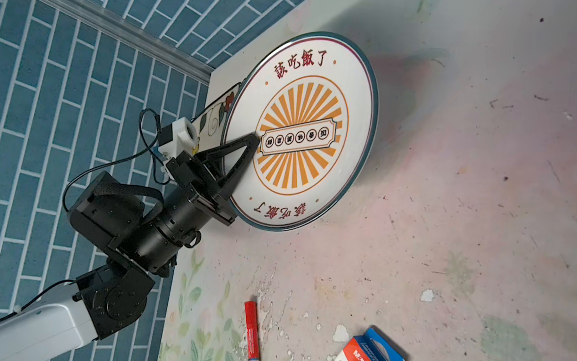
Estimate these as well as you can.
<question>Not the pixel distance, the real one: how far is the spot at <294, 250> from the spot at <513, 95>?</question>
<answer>About 26.3 cm</answer>
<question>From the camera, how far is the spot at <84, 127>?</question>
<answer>About 64.4 cm</answer>
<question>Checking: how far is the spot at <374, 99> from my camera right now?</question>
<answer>About 29.7 cm</answer>
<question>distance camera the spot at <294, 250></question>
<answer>About 42.4 cm</answer>
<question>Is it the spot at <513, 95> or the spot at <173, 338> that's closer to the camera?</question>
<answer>The spot at <513, 95></answer>
